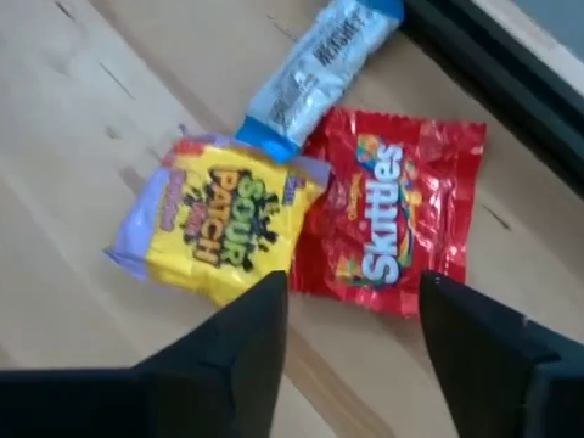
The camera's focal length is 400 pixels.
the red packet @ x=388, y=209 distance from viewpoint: 6 inches
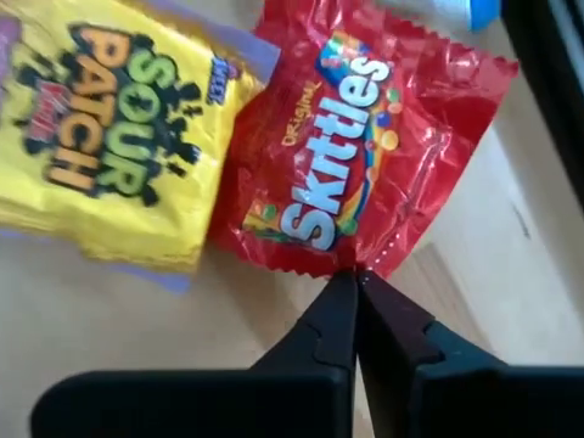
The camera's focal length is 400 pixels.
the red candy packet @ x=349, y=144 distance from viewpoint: 4 inches
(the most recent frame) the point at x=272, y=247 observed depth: 4 inches
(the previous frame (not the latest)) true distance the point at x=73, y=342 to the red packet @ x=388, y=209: 6 inches
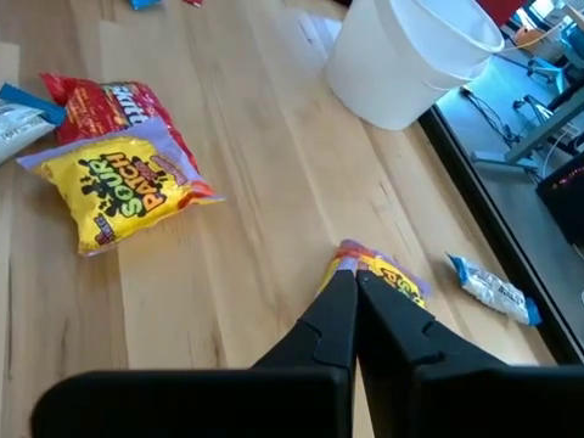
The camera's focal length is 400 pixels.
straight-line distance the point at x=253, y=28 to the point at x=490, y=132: 110 inches
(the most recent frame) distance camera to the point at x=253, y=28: 15 inches
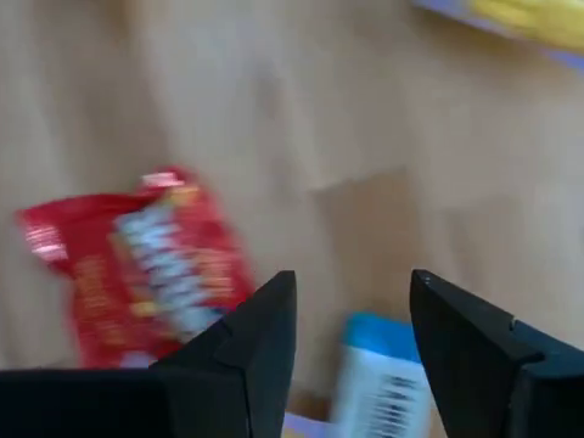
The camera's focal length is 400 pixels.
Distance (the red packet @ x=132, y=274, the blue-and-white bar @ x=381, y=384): 4 inches
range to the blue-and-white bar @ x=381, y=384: 5 inches
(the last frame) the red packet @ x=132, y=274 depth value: 6 inches
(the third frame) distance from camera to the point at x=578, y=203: 91 inches
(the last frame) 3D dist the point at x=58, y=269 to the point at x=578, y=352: 6 inches
